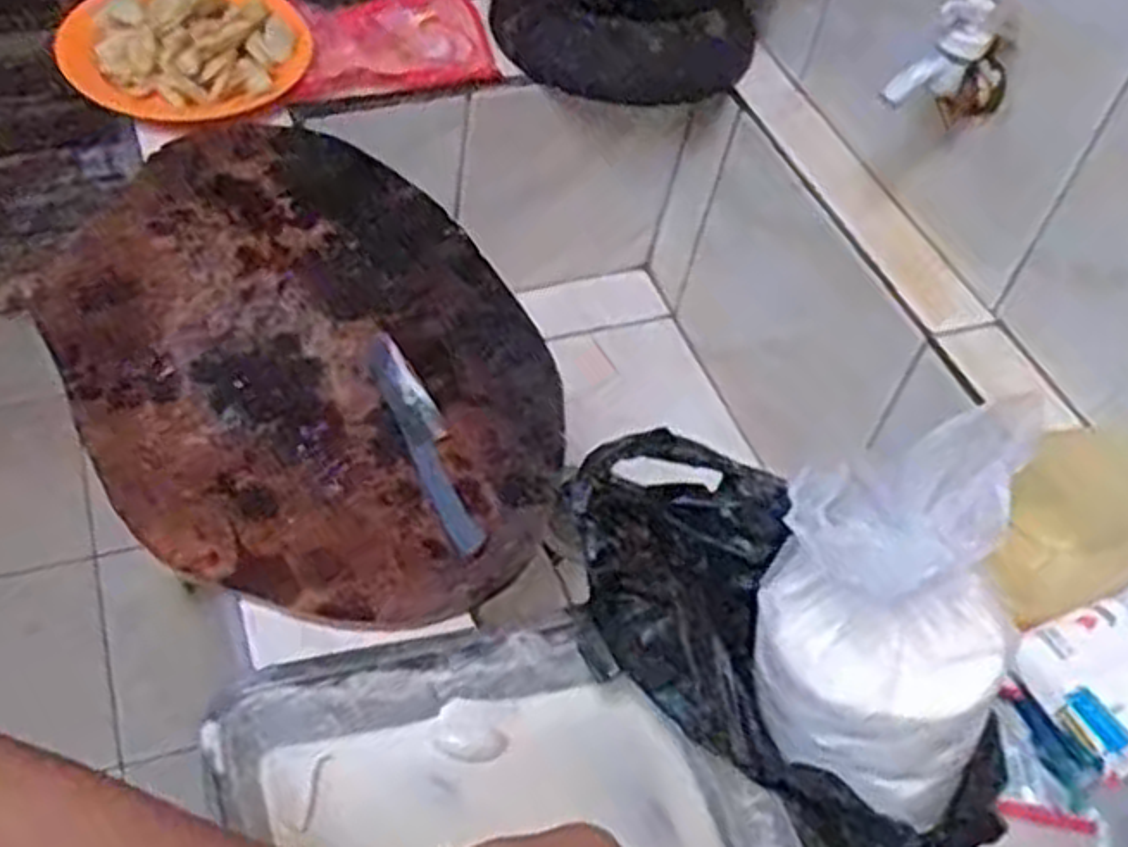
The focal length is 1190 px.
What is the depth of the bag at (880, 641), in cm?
53.5
